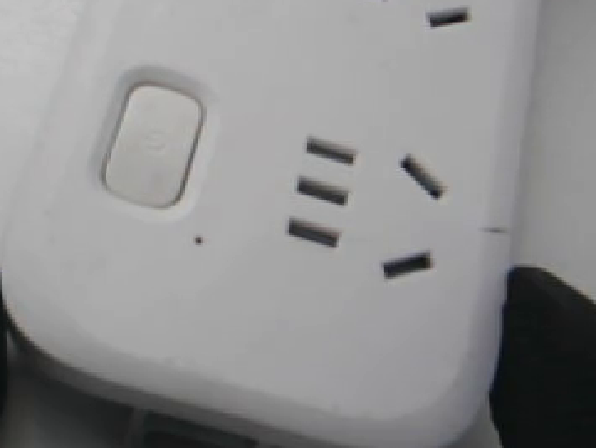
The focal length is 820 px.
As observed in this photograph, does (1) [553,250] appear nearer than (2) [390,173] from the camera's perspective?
No

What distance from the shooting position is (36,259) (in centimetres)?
9.7

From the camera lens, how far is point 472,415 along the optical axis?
10.9cm

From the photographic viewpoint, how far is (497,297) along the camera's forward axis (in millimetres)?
111

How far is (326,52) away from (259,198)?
23 millimetres

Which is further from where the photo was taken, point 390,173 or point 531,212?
point 531,212

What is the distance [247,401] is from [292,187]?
0.088 feet

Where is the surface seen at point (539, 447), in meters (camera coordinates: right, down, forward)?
(0.025, 0.023, 0.093)

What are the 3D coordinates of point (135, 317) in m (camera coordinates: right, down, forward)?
(-0.019, 0.011, 0.098)

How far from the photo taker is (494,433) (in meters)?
0.105

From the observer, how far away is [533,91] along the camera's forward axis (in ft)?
0.528

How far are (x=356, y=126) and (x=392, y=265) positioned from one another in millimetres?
19

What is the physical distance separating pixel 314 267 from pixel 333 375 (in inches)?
0.51

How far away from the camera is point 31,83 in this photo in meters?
0.137

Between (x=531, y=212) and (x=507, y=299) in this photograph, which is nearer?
(x=507, y=299)

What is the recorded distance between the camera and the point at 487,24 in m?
0.119

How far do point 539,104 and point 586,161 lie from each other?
14 mm

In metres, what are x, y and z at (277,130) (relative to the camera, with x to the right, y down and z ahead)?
(-0.003, -0.012, 0.107)

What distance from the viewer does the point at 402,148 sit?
0.363 ft

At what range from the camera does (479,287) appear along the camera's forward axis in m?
0.110

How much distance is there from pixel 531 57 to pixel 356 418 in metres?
0.059
